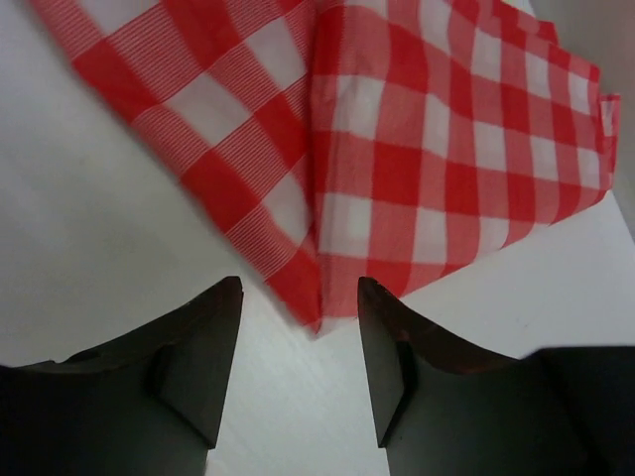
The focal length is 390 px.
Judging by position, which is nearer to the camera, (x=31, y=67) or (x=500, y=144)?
(x=31, y=67)

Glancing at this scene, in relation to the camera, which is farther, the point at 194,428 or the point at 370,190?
the point at 370,190

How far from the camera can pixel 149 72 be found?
17.1cm

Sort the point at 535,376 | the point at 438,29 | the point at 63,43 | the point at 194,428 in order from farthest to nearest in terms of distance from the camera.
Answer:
the point at 438,29
the point at 63,43
the point at 194,428
the point at 535,376

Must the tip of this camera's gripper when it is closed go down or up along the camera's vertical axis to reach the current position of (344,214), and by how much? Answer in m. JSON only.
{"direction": "up", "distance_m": 0.031}

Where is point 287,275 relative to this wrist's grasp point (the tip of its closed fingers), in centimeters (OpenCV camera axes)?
(-1.1, -0.1, 4.4)

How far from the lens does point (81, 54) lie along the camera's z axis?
0.523ft

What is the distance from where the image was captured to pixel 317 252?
0.656 ft

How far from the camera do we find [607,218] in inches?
14.24

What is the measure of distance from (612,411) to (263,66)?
0.669 feet

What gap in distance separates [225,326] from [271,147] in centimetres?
10.4

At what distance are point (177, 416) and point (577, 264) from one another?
0.365 m

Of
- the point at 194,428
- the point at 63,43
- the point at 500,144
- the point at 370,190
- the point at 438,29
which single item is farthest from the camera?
the point at 500,144

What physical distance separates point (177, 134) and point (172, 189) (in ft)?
0.102

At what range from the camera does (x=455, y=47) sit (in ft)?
0.809

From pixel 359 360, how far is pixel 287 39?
18.8 centimetres

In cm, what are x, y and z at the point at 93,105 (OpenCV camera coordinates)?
(-10.5, -6.4, 17.8)

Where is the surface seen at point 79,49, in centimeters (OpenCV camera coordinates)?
(-9.9, -8.0, 15.9)

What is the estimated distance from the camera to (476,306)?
0.284 m

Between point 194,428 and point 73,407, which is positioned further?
point 194,428

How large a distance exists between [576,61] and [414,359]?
1.151ft

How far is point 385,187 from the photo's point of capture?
0.691ft

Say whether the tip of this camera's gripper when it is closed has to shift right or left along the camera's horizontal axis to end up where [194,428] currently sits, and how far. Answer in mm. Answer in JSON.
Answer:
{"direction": "left", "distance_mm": 24}

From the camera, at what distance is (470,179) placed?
0.805ft

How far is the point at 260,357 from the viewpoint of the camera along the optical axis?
0.694ft

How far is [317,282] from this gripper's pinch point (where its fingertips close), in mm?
51

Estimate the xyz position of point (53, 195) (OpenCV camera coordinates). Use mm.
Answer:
(-119, -21, 171)
